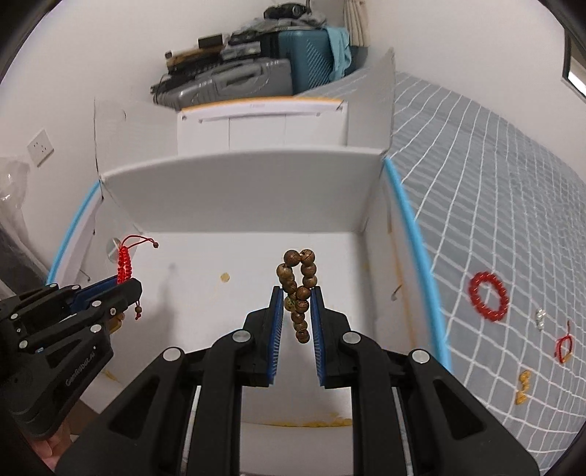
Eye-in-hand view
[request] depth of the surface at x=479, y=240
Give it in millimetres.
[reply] Approx. 273 mm
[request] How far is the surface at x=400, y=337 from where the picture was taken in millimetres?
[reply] Approx. 143 mm
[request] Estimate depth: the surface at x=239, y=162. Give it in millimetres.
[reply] Approx. 197 mm
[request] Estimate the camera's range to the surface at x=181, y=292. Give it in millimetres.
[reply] Approx. 235 mm
